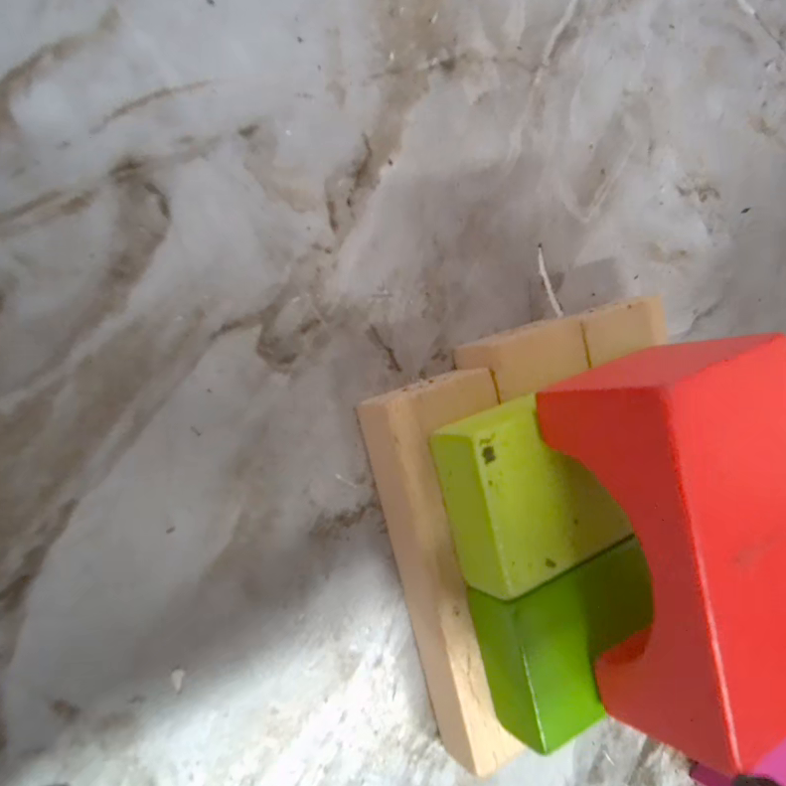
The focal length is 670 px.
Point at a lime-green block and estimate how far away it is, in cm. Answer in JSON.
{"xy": [536, 517], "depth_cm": 12.1}
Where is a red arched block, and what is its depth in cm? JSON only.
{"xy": [682, 421], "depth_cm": 9.3}
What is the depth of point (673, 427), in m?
0.093
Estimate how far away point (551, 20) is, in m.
0.154
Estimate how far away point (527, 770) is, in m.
0.161
